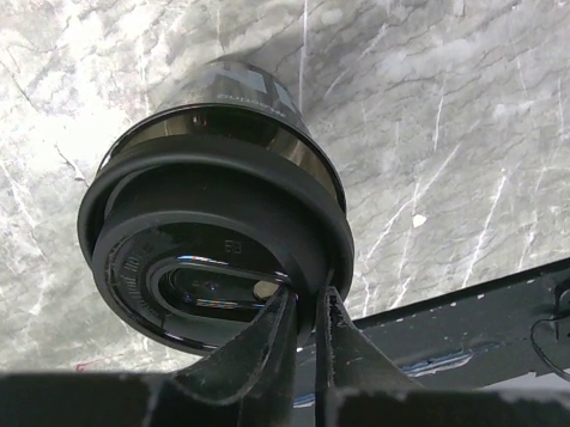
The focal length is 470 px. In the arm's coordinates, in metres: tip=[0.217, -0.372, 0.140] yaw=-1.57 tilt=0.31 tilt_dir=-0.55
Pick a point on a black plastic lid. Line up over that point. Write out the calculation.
Black plastic lid: at (205, 252)
Spot straight below the gripper: (310, 293)
Offset right in the image ≈ -0.031 m
Offset up in the image ≈ 0.015 m
Image right, in the arm's axes = (cos(yaw), sin(yaw)) = (cos(-1.57), sin(-1.57)) = (0.001, -1.000)
Image up, in the arm's axes = (-sin(yaw), cos(yaw)) = (1.000, 0.001)
Move = offset right * image right + offset up * image up = -0.031 * (0.001, -1.000) + 0.015 * (1.000, 0.001) = (0.015, 0.031) m
Goal = tip + move = (0.217, -0.372) + (0.015, 0.031) = (0.232, -0.341) m
Length of the move = sqrt(0.015^2 + 0.031^2) = 0.034 m
Already lined up (within 0.02 m)? 0.034 >= 0.02, so no
